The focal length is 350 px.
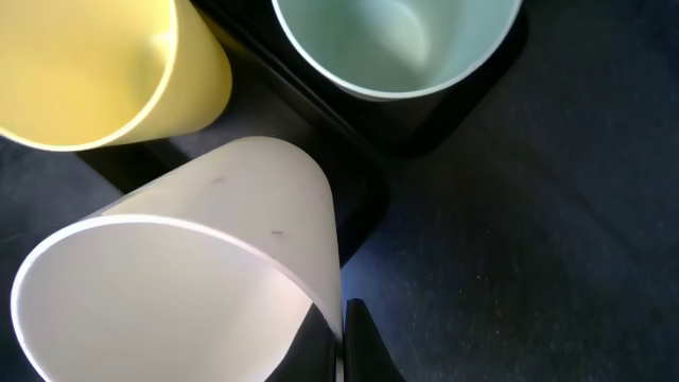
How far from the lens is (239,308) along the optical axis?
0.119 m

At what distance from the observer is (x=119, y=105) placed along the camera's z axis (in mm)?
175

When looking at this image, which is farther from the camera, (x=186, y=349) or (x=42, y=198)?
(x=42, y=198)

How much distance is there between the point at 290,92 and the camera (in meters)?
0.199

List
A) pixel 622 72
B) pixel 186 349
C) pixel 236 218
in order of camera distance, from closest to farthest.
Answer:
pixel 236 218 < pixel 186 349 < pixel 622 72

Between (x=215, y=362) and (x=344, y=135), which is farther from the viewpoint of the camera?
(x=344, y=135)

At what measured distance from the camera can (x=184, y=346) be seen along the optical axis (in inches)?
4.13

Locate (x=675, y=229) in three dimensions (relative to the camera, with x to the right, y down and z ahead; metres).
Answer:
(0.202, 0.021, 0.207)

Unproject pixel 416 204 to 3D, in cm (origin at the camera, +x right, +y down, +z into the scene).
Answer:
(4.6, 0.5, 20.8)

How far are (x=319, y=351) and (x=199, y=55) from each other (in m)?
0.116

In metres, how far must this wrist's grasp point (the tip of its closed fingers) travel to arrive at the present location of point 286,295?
0.031

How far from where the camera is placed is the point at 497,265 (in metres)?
0.214

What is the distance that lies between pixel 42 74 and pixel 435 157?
0.621ft

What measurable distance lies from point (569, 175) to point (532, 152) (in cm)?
2.7

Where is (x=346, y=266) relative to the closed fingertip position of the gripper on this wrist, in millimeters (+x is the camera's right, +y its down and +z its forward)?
(4, 16, 118)

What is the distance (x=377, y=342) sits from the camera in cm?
7.0

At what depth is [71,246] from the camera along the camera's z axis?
78mm

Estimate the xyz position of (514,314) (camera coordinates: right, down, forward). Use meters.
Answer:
(0.111, 0.076, 0.219)

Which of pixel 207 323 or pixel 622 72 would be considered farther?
pixel 622 72

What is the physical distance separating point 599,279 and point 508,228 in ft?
0.222

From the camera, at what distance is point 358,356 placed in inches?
2.54

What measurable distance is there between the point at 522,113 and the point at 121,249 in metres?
0.206

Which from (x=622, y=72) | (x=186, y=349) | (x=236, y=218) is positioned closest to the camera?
(x=236, y=218)

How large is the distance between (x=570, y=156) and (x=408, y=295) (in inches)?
4.99

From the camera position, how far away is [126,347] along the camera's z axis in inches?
3.75

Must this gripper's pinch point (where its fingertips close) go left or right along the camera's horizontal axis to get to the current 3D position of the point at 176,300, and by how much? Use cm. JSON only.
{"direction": "left", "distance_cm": 5.3}

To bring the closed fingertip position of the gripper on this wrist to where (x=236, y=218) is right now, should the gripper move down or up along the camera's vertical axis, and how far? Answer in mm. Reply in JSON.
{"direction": "up", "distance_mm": 24}
